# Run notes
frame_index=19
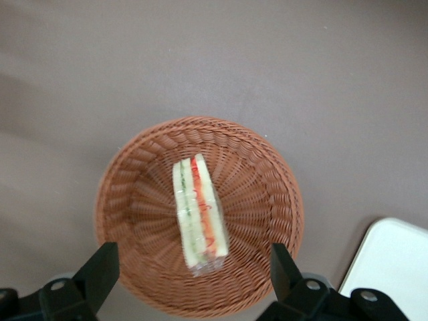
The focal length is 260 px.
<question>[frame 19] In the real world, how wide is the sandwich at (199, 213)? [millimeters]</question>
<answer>55 millimeters</answer>
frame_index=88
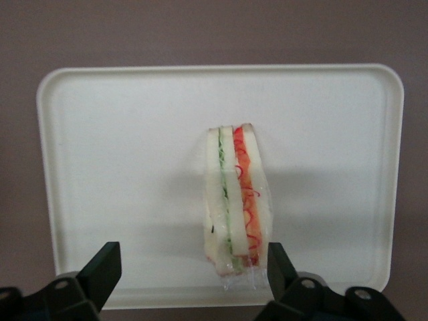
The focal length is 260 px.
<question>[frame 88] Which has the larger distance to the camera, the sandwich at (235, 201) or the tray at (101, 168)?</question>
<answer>The tray</answer>
